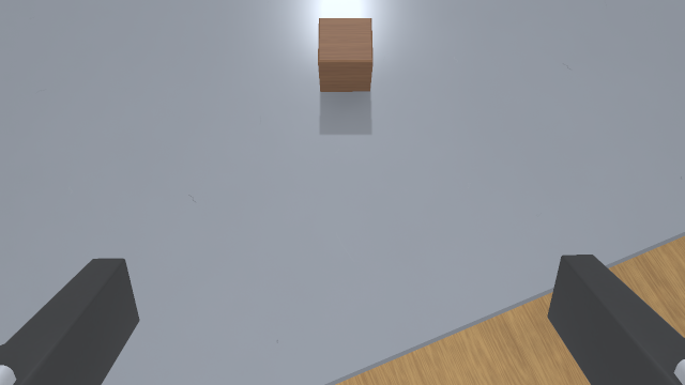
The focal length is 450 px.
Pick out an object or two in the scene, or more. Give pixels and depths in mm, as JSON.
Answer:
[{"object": "block", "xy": [345, 55], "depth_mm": 253}]

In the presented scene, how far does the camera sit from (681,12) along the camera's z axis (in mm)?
303

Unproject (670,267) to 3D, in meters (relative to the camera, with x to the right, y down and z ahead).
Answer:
(0.811, 0.186, 1.112)

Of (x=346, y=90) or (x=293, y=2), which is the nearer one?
(x=346, y=90)

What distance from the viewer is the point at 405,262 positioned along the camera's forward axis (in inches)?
9.55

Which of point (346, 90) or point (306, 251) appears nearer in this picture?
point (306, 251)

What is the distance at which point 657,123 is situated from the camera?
0.273 m

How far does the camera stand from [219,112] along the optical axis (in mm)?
276

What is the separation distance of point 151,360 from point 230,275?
0.056m

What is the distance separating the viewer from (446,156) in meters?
0.265

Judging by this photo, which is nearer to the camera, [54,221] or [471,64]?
[54,221]

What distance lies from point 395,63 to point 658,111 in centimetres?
16.4

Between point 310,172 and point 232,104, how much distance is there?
0.068m

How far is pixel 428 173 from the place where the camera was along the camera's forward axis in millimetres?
261

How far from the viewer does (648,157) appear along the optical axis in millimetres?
264

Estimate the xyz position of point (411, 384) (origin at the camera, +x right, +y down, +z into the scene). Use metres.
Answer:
(0.156, 0.435, 1.018)

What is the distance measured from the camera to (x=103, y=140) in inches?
10.59
